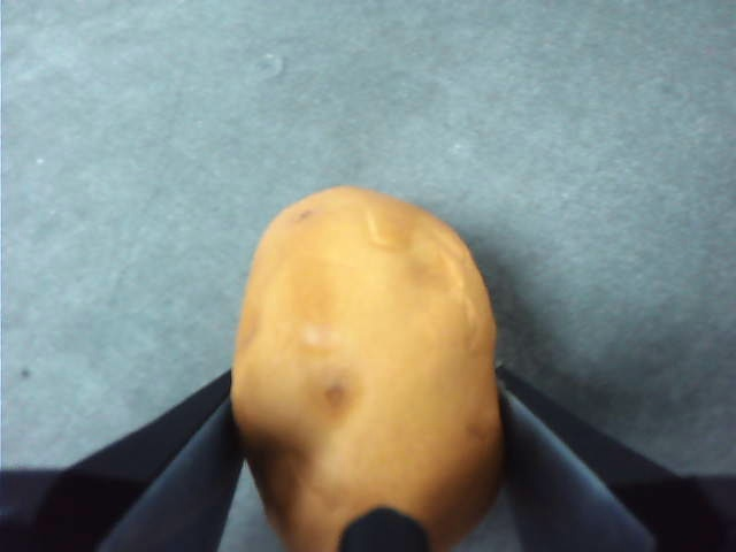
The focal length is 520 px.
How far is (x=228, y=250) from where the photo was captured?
18.7 cm

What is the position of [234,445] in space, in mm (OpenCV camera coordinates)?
(-31, 37, 111)

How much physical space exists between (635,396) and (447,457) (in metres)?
0.076

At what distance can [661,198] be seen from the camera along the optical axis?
0.163m

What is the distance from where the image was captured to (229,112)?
22.0cm

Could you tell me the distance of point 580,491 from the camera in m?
0.087

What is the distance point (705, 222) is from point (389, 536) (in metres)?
0.139

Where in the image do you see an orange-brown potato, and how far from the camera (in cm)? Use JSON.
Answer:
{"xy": [368, 368], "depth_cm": 8.5}

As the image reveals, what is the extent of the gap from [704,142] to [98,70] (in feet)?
0.856

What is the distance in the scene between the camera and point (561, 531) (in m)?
0.094

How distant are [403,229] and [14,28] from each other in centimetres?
30.7

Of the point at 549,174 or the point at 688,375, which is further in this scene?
the point at 549,174

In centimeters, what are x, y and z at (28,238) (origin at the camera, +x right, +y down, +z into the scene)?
(-14.1, -1.4, 21.0)

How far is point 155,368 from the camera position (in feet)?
0.561

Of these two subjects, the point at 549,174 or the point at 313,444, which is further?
the point at 549,174

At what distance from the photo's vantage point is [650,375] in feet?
0.458

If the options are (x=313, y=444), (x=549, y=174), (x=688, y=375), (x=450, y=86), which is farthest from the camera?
(x=450, y=86)

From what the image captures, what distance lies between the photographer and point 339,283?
3.62 inches
